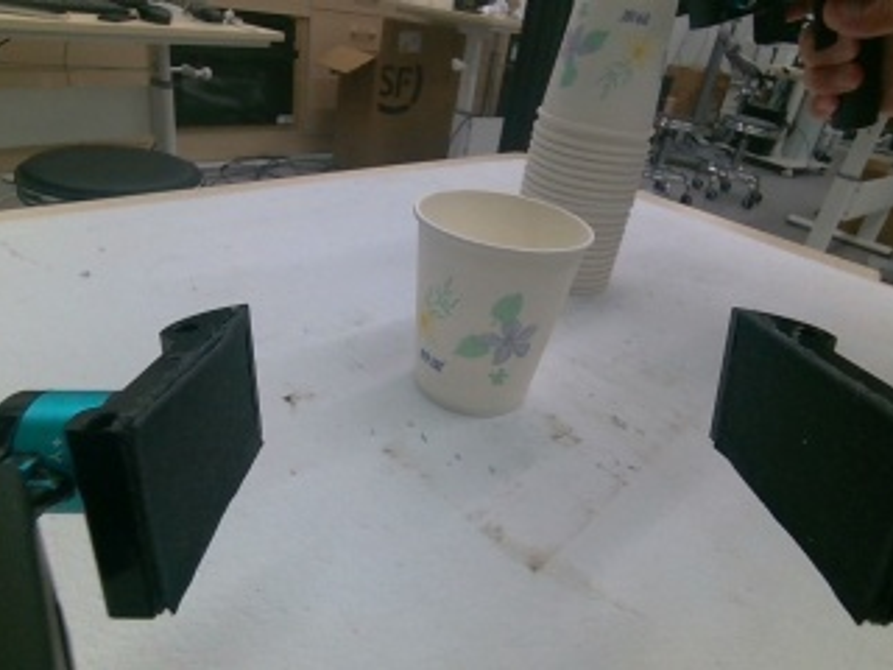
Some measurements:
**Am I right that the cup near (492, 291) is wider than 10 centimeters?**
no

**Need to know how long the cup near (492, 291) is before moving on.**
9.8 centimeters

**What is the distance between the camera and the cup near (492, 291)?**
22.7 centimeters

